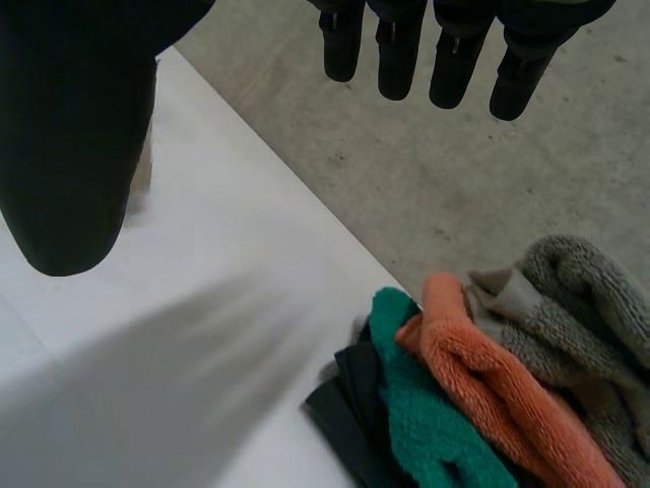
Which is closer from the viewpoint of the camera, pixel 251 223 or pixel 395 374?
pixel 395 374

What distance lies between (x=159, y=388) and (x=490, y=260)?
555mm

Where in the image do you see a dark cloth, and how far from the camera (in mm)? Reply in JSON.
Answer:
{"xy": [345, 408], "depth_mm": 258}

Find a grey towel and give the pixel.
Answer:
(584, 295)

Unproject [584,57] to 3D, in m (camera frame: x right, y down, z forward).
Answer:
(0.368, -0.256, 0.554)

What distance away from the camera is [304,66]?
0.673 m

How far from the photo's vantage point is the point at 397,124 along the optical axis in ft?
2.109

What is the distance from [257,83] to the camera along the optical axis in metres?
0.703

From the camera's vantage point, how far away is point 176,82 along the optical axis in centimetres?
58.6

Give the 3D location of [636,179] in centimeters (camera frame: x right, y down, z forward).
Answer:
(44.3, -8.6, 55.8)

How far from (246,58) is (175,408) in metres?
0.645

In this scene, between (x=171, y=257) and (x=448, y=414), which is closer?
(x=448, y=414)

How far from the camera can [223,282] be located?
0.311 metres

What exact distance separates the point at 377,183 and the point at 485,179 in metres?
0.169

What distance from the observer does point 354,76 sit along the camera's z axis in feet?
2.128

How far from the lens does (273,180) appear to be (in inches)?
22.98

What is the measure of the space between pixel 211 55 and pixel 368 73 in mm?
292

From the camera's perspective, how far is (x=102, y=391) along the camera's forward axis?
18.2cm

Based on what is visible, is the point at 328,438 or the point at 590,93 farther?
the point at 590,93
